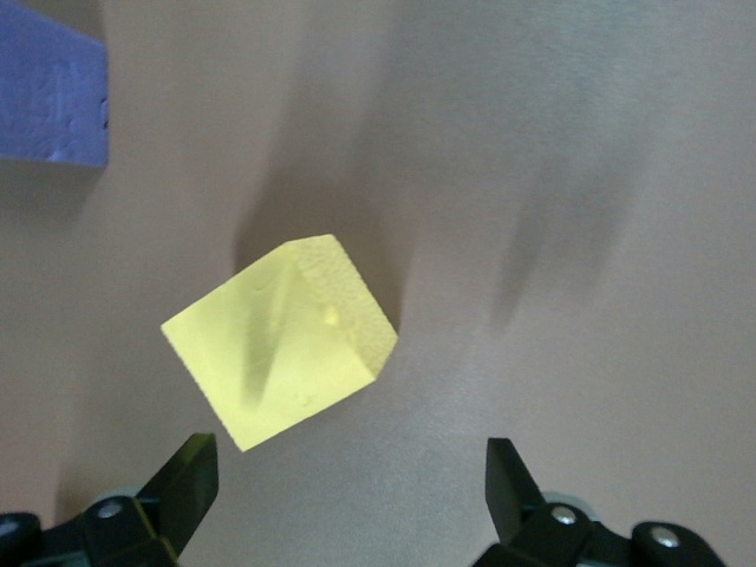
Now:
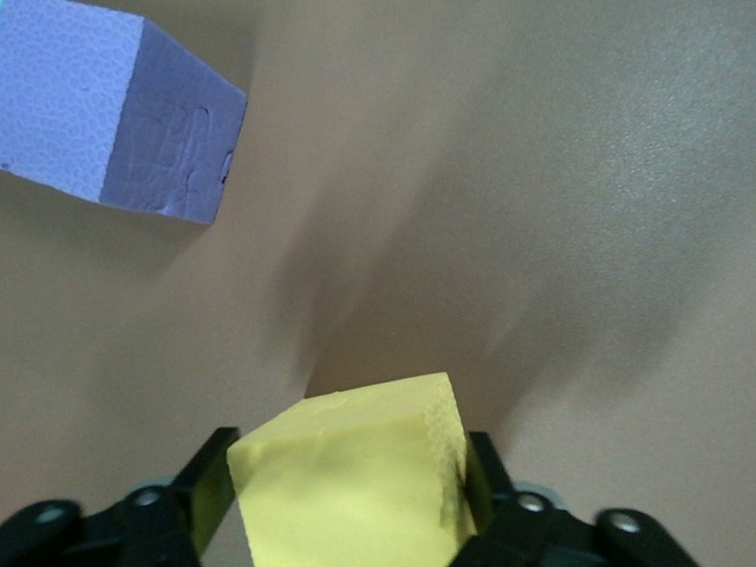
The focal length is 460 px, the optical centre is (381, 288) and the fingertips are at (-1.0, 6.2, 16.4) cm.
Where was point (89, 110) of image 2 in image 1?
out of view
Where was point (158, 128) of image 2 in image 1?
[23, 83]
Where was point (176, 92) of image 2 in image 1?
[30, 49]
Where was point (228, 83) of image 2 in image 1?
[80, 35]
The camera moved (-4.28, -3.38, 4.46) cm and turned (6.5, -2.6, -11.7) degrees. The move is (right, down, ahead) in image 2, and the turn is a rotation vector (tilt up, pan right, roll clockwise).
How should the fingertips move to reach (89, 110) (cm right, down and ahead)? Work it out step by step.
In image 1: out of view, so can't triangulate
Estimated depth ≈ 14.5 cm
Right of the camera ≈ -9.4 cm
Down from the camera ≈ -5.7 cm
From the fingertips = (right, down, depth) - fingertips = (-9.4, -5.7, 14.5) - (-1.0, 6.2, 16.4) = (-8.4, -11.9, -1.9) cm
Between the fingers? no
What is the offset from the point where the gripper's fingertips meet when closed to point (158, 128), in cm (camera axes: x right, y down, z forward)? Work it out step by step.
In image 1: (23, 83)
Lens distortion: small
Without the rotation = (23, 83) rotated by (-6.5, 2.6, 11.7) degrees = (111, 88)
Shift in x = 111 - 158 = -47 px
Pixels from centre = 111 - 381 = -270 px
Depth = (focal length · move right - pixels from centre · move ahead) / shift = (460 · (-4.28) - (-270) · 4.46) / (-47) = (-1968.8 - (-1204.2)) / (-47) = -764.6 / (-47) = 16.3 cm
Right of the camera = (x - centre x) · depth / focal length = (158 - 381) · 16.3 / 460 = -7.9 cm
Down from the camera = (y - centre y) · depth / focal length = (128 - 288) · 16.3 / 460 = -5.7 cm
From the fingertips = (right, down, depth) - fingertips = (-7.9, -5.7, 16.3) - (-1.0, 6.2, 16.4) = (-6.9, -11.9, -0.1) cm
Between the fingers? no
